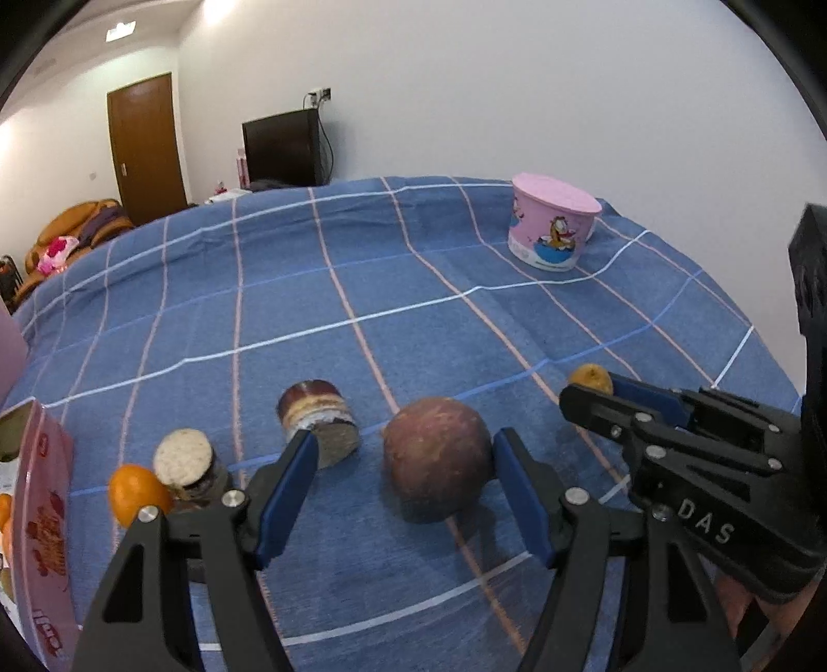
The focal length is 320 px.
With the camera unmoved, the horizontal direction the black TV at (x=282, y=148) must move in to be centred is right.
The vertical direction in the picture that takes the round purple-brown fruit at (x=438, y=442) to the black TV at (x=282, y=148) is up.
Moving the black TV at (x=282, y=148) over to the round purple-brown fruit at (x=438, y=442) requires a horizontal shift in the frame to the right.
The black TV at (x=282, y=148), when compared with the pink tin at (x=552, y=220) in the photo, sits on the left.
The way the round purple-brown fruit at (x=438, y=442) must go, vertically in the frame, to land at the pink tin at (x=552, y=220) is up.
